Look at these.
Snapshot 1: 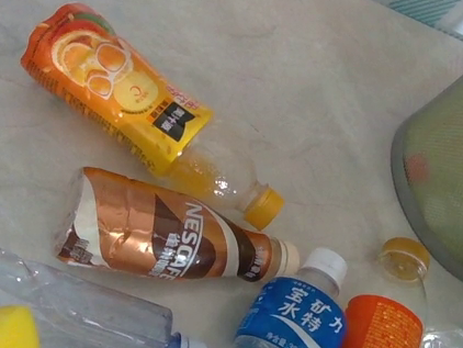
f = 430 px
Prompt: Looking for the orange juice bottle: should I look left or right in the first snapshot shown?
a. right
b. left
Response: b. left

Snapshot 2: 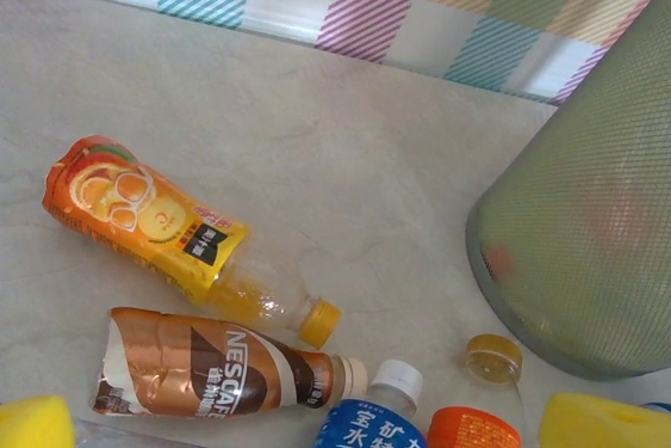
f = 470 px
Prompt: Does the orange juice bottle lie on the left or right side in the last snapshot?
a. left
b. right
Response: a. left

